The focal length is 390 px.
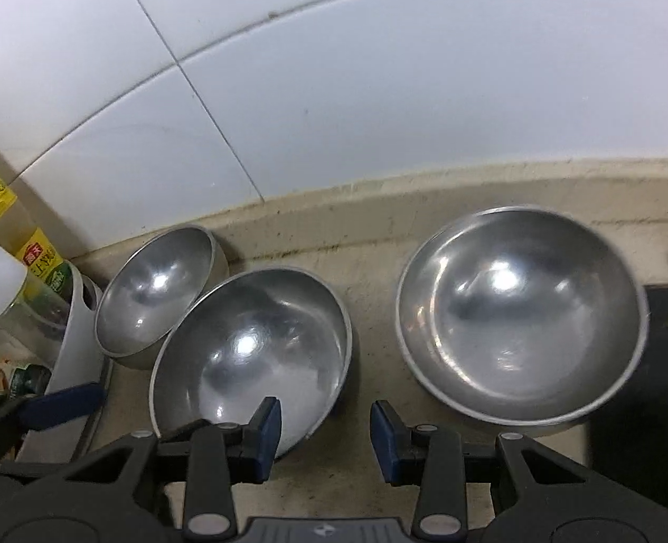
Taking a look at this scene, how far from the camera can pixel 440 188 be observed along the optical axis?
0.24 m

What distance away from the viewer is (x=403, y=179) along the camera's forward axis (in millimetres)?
256

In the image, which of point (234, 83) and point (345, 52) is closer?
point (345, 52)

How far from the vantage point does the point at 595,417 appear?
0.499 ft

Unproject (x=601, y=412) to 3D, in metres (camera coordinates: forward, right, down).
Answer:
(0.152, 0.132, 0.064)

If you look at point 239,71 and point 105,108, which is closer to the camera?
point 239,71

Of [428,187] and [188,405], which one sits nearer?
[188,405]

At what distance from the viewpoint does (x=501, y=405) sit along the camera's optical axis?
0.483 ft

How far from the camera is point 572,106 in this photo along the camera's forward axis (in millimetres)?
188

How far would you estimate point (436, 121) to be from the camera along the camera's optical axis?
0.22m

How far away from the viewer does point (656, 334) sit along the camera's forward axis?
0.524ft

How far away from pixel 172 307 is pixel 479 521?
10.06 inches

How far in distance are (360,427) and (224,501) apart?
0.15 metres

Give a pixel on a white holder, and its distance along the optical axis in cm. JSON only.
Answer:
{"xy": [77, 330], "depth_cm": 27.4}

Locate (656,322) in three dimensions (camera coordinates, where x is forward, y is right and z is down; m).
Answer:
(0.164, 0.179, 0.022)

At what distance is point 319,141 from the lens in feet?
0.82

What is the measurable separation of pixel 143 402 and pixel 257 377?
13.5cm

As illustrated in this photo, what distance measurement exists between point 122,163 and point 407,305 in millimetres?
254
